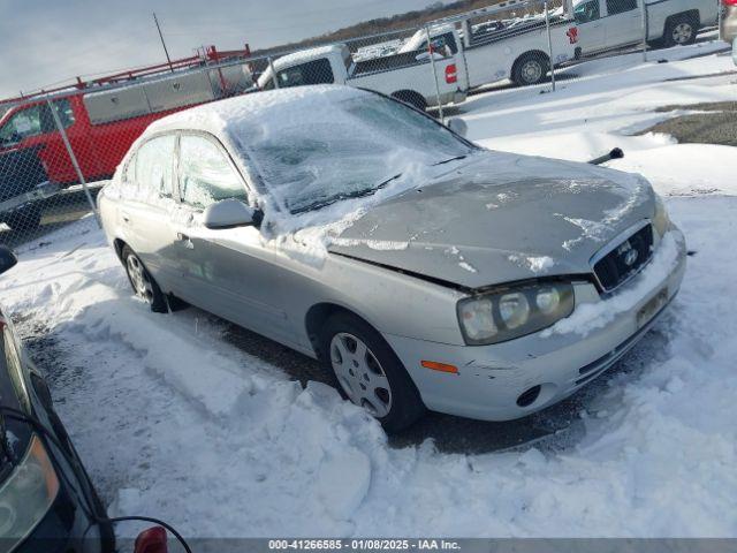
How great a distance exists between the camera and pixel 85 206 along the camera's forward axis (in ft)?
39.0

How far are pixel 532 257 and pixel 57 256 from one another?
24.2ft

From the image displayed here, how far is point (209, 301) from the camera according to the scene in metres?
3.99

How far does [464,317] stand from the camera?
7.73 ft

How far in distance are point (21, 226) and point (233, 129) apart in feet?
28.1

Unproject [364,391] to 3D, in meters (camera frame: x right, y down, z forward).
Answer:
(-0.02, 0.59, 2.96)

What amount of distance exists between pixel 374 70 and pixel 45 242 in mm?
7043

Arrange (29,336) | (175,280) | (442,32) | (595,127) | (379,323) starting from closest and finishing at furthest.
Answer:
(379,323), (175,280), (29,336), (595,127), (442,32)

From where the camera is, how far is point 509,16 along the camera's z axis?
96.7 feet

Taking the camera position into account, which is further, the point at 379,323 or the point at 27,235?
the point at 27,235

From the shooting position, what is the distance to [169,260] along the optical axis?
4.25m

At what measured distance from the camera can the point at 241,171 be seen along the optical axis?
3.38 m

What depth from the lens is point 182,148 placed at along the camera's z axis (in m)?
3.96

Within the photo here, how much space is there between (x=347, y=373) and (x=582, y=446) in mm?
1180

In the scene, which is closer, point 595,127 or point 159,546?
point 159,546

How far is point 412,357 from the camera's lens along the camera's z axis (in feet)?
8.39

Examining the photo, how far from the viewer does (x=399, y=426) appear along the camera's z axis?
279 centimetres

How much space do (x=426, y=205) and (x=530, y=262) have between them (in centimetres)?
79

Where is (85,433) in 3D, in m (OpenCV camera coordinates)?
(-1.67, 0.93, 3.41)

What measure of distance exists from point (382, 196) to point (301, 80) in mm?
9378

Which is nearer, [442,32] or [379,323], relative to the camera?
[379,323]

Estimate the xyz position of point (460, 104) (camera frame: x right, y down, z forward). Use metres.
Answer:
(2.20, -4.14, 13.88)

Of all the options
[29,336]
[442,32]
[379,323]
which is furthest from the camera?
[442,32]
